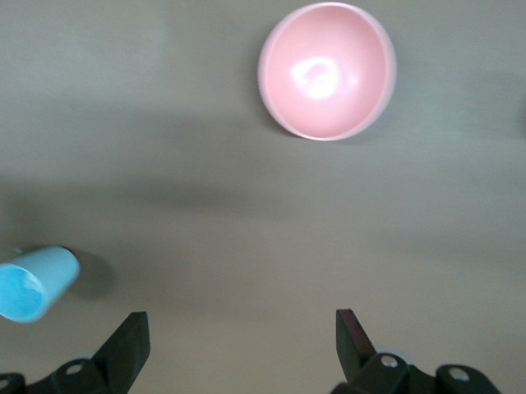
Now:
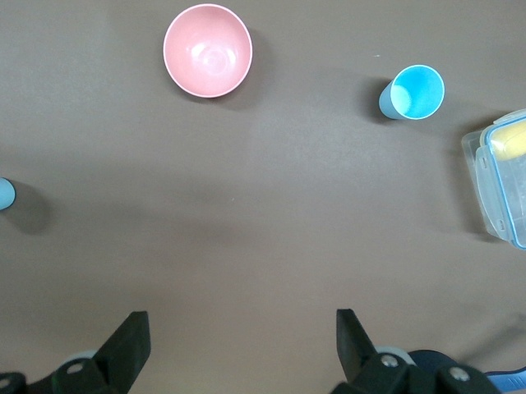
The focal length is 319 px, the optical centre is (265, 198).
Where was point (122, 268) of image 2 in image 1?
[211, 340]
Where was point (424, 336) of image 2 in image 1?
out of view
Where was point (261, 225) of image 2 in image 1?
[383, 286]
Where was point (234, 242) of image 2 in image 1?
[348, 307]
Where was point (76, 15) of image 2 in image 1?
[124, 33]
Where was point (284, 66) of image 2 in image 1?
[419, 80]
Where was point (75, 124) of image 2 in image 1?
[137, 177]
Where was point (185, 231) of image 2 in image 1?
[285, 297]
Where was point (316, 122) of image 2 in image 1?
[460, 154]
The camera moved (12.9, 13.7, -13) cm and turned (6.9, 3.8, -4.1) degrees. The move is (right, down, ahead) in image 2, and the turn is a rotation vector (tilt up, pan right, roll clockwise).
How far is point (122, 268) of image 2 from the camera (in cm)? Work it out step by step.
Same point in image 1: (211, 340)
Lens distortion: small
With the camera's turn undone = (211, 340) rotated by (-6.9, -3.8, 4.1) degrees = (172, 386)
Disparity in y = 386 - 268 = 118 px
Pixels from centre = 386 - 198 = 188 px
Depth = (focal length * move down - pixels from centre * move ahead) / disparity = (319 * 13.7 - 188 * (-13)) / 118 = (4370.3 - (-2444)) / 118 = 6814.3 / 118 = 57.7 cm
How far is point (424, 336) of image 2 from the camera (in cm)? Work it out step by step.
Same point in image 1: out of view, so can't triangulate
Depth by eye ≈ 58.2 cm
